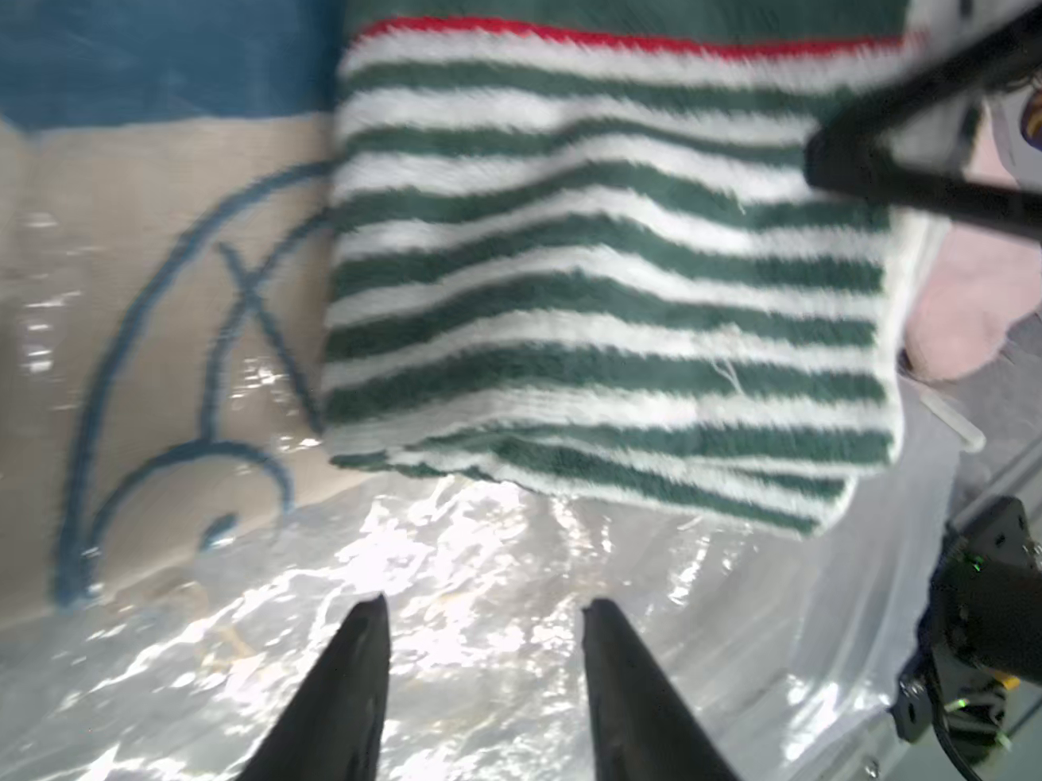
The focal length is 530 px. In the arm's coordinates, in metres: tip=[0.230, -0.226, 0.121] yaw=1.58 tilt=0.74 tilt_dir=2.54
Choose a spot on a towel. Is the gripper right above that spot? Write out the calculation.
Towel: at (602, 276)
Where the gripper would land: (351, 521)
Error right in the picture: about 0.036 m
Error up in the picture: about 0.068 m
Picture right, in the arm's axes = (cos(yaw), sin(yaw)) = (cos(1.58), sin(1.58)) = (-0.009, 1.000)
Picture up, in the arm's axes = (-sin(yaw), cos(yaw)) = (-1.000, -0.009)
Move = error right * picture right + error up * picture up = 0.036 * (-0.009, 1.000) + 0.068 * (-1.000, -0.009) = (-0.068, 0.035) m
New position = tip + move = (0.230, -0.226) + (-0.068, 0.035) = (0.162, -0.191) m
Distance to move = sqrt((-0.068)^2 + 0.035^2) = 0.076 m
Lined up (within 0.02 m)? 0.076 >= 0.02, so no
